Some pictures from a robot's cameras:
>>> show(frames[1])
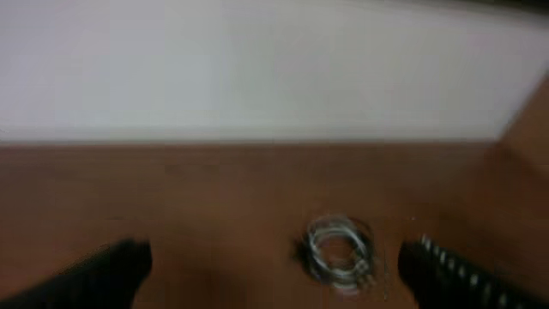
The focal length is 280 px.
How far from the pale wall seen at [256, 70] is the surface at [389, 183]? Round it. 41 cm
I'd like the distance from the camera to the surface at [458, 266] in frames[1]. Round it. 7 cm
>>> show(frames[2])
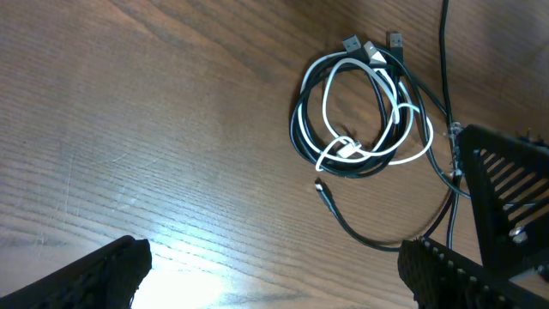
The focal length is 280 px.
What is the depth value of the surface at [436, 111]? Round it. 29 cm
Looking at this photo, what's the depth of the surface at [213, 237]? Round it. 25 cm
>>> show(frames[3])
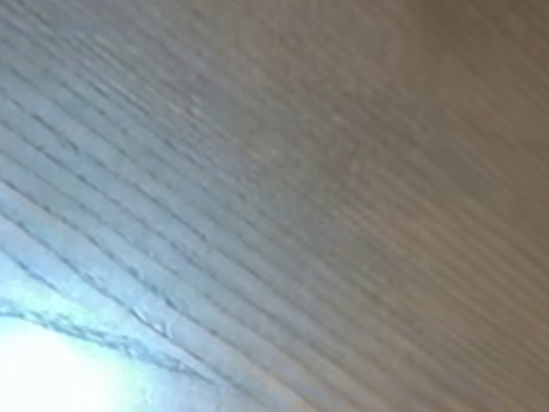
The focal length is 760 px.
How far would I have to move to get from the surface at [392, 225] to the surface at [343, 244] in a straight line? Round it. 2 cm
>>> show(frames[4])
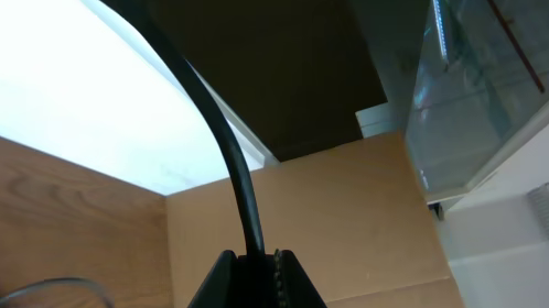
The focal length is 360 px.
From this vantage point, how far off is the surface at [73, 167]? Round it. 81 cm
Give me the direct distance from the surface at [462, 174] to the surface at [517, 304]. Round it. 129 cm
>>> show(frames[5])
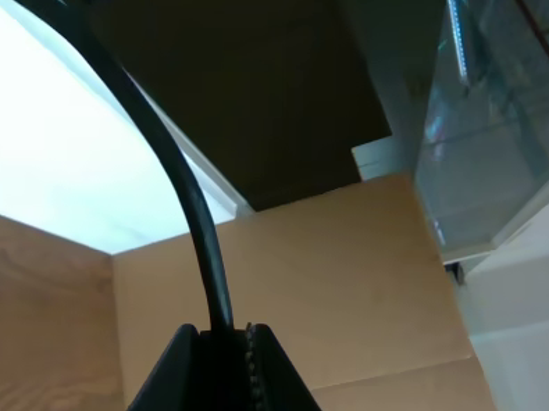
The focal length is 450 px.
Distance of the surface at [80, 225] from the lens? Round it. 93 cm
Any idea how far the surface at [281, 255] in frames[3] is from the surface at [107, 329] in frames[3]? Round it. 6 cm
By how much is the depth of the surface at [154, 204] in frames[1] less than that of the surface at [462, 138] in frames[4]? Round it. 174 cm
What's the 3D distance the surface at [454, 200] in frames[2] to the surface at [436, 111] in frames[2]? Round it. 10 cm
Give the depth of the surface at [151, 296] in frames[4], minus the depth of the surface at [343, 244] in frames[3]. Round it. 71 cm
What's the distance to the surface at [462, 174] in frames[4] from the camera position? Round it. 224 cm
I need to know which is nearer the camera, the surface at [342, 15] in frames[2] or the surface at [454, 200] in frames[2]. The surface at [342, 15] in frames[2]
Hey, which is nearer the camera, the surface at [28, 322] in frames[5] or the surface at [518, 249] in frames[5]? The surface at [28, 322] in frames[5]
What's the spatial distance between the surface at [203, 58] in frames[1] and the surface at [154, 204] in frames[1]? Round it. 31 cm
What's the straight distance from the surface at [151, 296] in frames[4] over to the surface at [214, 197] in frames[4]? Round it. 33 cm
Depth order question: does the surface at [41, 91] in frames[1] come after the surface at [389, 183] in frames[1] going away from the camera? No
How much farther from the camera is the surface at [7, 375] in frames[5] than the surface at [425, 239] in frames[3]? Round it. 46 cm
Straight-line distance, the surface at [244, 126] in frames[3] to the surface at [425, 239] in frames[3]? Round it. 7 cm
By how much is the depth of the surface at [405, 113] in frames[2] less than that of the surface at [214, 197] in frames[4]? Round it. 85 cm
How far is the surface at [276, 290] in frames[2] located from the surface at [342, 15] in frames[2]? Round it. 27 cm
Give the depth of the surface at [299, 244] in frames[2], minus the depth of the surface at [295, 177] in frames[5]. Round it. -79 cm
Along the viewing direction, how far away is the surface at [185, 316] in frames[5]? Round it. 107 cm
